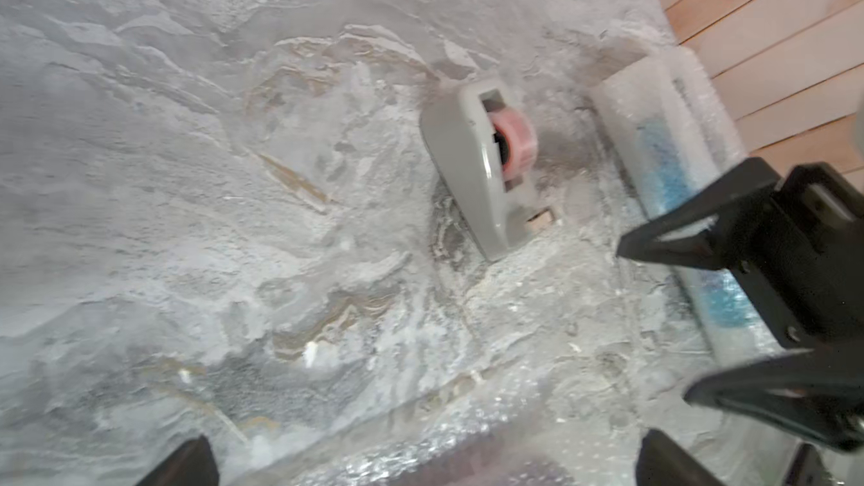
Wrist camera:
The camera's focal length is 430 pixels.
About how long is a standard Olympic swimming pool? 50 metres
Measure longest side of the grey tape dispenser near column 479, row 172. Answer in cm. About 11.1 cm.
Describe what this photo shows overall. A grey tape dispenser holding a pinkish roll sits on a marbled grey surface. Black gripper jaws reach in from the right, near a long pale item with blue patches that looks wrapped in clear plastic. More clear bubbly plastic is at the bottom, and light wooden boards show in the top right corner.
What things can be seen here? There is a tape dispenser, a long pale and blue item that looks wrapped in plastic, some clear bubbly plastic, and black gripper jaws.
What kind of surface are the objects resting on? They are on a grey and white surface with a marbled, stone-like pattern.
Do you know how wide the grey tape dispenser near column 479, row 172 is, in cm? About 7.0 cm.
